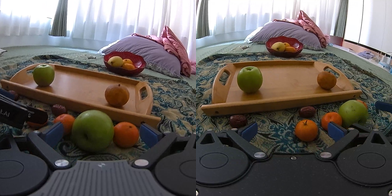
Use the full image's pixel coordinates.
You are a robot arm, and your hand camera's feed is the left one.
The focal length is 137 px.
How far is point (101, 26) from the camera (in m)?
1.71
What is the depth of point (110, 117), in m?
0.24
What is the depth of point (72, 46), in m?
1.93
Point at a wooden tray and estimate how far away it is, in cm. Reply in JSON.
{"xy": [74, 91], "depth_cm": 34.0}
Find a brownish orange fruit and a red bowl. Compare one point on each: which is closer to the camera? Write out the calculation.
Brownish orange fruit: pixel (117, 95), depth ≈ 27.7 cm
Red bowl: pixel (125, 63), depth ≈ 65.9 cm
Compare the depths: 27.7 < 65.9
Closer to the camera: brownish orange fruit
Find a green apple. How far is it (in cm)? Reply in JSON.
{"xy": [44, 75], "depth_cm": 31.1}
